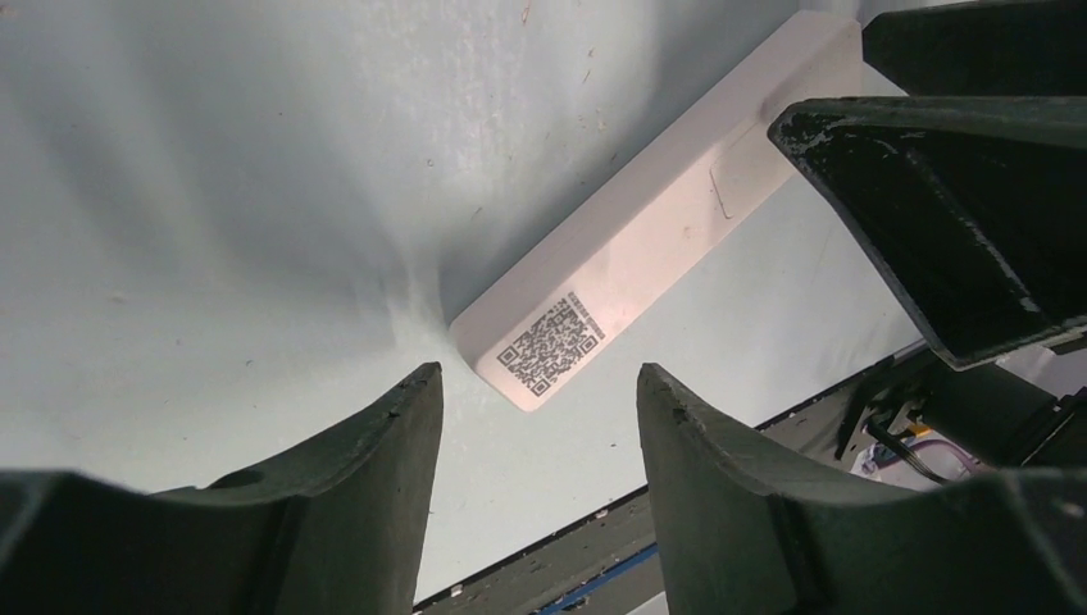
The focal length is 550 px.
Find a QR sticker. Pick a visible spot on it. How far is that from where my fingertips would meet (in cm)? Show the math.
Where the fingertips would meet: at (541, 379), depth ≈ 14.9 cm
QR sticker: at (564, 336), depth ≈ 16.3 cm
Forward = object depth - fingertip depth = 16.3 - 14.9 = 1.4 cm
Right of the fingertips ≈ 0.7 cm
Down from the fingertips ≈ -1.1 cm
Total distance = √(forward² + right² + down²) = √(1.4² + 0.7² + (-1.1)²) = 1.9 cm
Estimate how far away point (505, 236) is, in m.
0.159
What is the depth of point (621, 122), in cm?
15.9
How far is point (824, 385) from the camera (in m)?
0.333
